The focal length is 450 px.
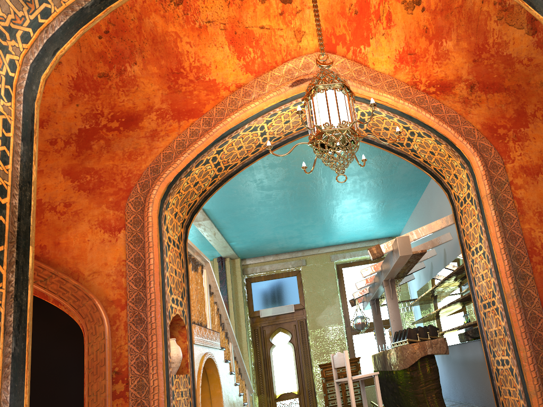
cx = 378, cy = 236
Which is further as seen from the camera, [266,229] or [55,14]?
[266,229]

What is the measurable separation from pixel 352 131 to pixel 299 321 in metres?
9.03

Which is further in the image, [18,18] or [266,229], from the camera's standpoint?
[266,229]

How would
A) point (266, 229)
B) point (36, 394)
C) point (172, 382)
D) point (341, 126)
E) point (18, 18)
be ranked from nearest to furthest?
point (18, 18) < point (341, 126) < point (172, 382) < point (36, 394) < point (266, 229)

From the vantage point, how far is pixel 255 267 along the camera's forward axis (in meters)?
12.4

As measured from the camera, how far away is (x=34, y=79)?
108 inches

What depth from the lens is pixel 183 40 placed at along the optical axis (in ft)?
16.4

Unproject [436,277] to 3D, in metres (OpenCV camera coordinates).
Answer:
(1.21, 0.90, 9.64)

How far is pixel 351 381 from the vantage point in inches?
247

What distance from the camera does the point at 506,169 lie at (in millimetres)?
5388

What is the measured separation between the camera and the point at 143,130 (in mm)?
5000

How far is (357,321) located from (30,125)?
7207mm

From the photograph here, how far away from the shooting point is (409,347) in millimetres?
5920

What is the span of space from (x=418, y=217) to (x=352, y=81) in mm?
5622

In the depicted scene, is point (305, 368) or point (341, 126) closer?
point (341, 126)

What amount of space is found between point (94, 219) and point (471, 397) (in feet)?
22.6

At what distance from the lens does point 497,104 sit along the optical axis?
563 centimetres

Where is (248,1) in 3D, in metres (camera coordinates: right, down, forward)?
(-1.48, -2.57, 4.95)

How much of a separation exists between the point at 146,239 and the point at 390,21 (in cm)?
365

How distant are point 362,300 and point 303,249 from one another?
111 inches

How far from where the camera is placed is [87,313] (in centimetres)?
437

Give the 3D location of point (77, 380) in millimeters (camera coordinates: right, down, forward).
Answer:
(-3291, 1583, 4951)

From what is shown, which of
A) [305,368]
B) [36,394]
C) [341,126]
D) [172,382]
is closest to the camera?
[341,126]
